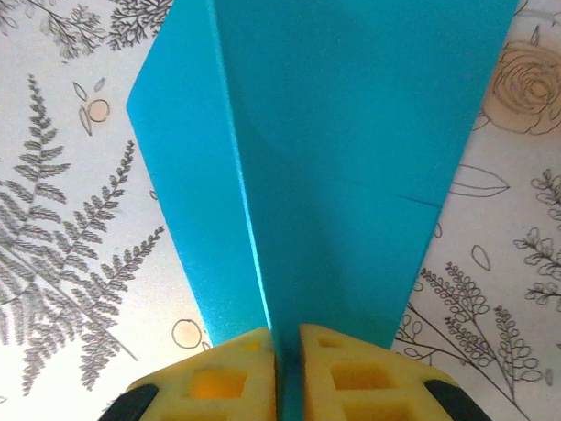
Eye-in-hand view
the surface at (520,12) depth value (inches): 3.9
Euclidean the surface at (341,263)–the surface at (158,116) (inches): 2.7
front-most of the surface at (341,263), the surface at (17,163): surface at (341,263)
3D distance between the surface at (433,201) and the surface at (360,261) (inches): 1.0
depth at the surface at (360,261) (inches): 3.7
